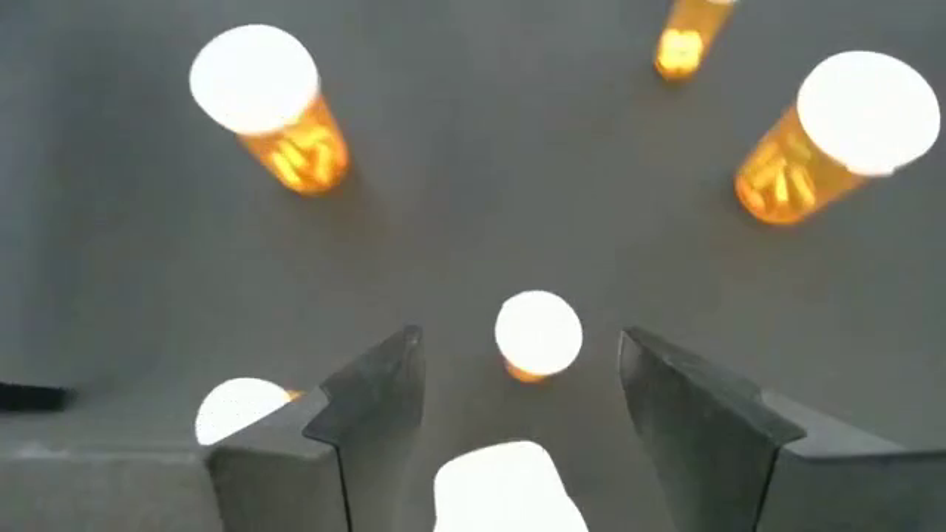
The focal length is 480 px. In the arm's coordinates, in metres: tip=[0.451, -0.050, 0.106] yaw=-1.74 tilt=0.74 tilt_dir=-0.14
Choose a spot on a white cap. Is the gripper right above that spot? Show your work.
White cap: at (254, 74)
Spot straight below the gripper: (506, 408)
Error right in the image ~ -0.098 m
Error up in the image ~ 0.119 m
Image right, in the arm's axes = (cos(yaw), sin(yaw)) = (cos(-1.74), sin(-1.74)) = (-0.168, -0.986)
Image up, in the arm's axes = (-sin(yaw), cos(yaw)) = (0.986, -0.168)
Move = error right * image right + error up * image up = -0.098 * (-0.168, -0.986) + 0.119 * (0.986, -0.168) = (0.134, 0.077) m
New position = tip + move = (0.451, -0.050) + (0.134, 0.077) = (0.585, 0.027) m
Distance to move = sqrt(0.134**2 + 0.077**2) = 0.155 m
Lined up (within 0.02 m)? 0.155 >= 0.02, so no
